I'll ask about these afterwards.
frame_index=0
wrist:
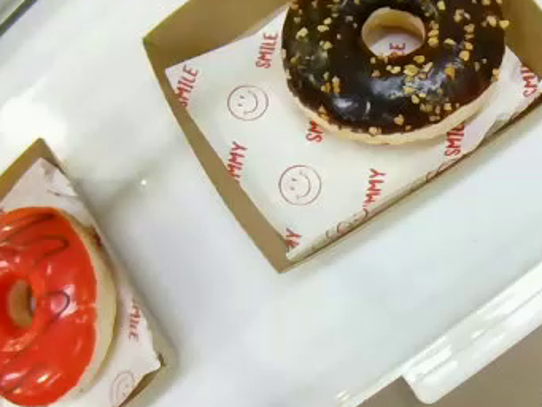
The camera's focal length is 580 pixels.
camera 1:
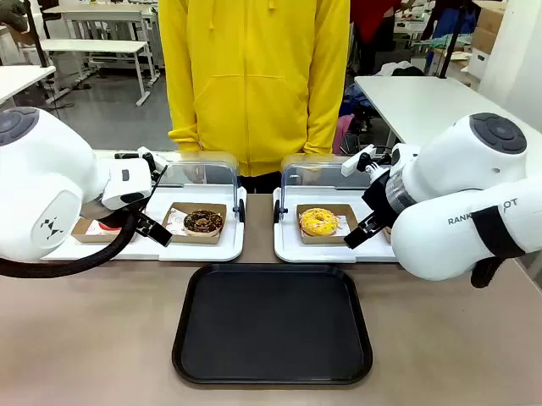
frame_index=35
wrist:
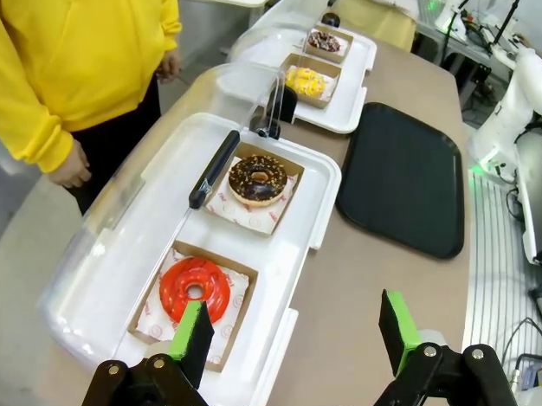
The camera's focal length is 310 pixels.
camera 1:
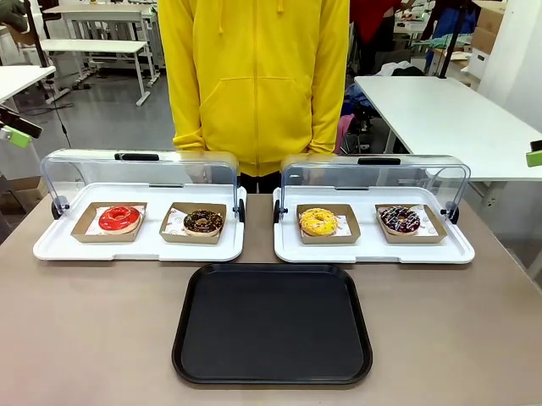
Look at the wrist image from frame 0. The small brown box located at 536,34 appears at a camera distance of 0.213 m.
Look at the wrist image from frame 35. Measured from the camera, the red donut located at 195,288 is 0.389 m away.
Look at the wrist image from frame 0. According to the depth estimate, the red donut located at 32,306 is 0.258 m from the camera.
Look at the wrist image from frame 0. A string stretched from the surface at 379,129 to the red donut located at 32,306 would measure 0.179 m.
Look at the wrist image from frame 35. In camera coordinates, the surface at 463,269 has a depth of 0.496 m.
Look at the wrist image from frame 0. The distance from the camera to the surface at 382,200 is 0.232 m.
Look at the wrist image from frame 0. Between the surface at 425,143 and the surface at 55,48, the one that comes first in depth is the surface at 425,143.
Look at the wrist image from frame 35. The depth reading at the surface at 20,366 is 0.899 m.
